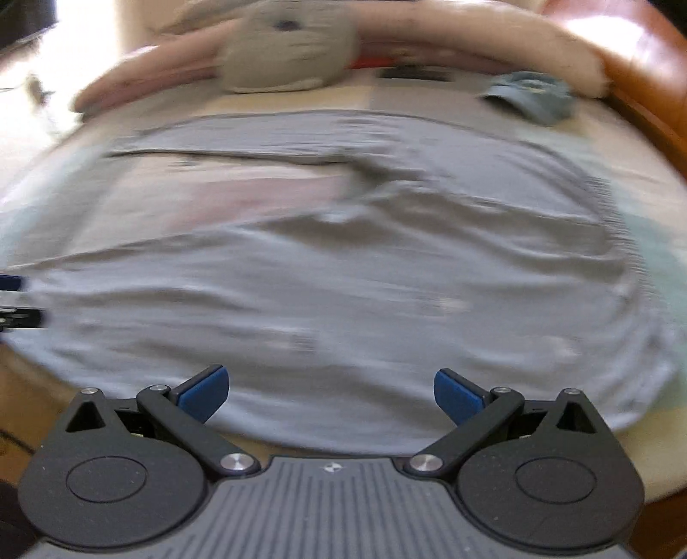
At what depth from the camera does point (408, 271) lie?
22.8 centimetres

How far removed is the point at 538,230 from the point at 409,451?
0.221 meters

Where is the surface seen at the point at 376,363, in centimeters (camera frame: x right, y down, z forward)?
(2.5, 4.0, 18.8)

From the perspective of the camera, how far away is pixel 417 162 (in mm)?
324

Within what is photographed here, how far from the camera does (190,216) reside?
302mm

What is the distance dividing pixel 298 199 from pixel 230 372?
0.593ft

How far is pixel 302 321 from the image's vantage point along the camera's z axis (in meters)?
0.210

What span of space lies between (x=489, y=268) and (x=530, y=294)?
3.8 centimetres

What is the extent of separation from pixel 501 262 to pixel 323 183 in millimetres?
191

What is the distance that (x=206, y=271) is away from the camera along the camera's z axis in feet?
0.797

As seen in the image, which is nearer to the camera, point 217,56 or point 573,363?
point 573,363

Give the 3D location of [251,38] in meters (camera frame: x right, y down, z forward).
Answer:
(-0.193, -0.602, 0.551)

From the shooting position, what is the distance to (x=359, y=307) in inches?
8.42

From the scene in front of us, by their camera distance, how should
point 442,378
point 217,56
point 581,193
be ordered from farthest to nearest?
point 217,56 → point 581,193 → point 442,378

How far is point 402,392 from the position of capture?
0.176 meters

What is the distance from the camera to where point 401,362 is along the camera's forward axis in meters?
0.188

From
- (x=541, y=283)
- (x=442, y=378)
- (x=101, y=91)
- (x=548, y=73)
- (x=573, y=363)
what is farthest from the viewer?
(x=101, y=91)

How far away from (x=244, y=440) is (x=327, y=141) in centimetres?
35.5

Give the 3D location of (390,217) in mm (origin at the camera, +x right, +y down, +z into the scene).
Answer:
(46, -65, 257)

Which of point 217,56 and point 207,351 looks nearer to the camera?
point 207,351

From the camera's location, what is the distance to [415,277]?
224 mm

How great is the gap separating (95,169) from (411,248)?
1.952 ft

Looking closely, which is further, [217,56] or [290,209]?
[217,56]
